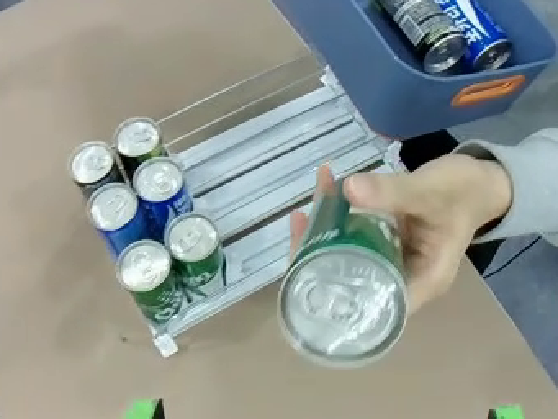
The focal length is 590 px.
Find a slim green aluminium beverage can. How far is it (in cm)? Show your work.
Location: (143, 270)
Endpoints: (133, 295), (171, 266)
Size in pixels = sqrt((171 - 133)^2 + (295 - 266)^2) = 48 px
True size: about 4.5 cm
Depth = focal length * true size / size in pixels = 590 * 4.5 / 48 = 55.3 cm
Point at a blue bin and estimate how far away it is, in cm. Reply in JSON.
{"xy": [405, 107], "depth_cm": 48.1}
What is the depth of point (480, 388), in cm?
65.7
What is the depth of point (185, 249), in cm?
55.2
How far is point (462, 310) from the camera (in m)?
0.69
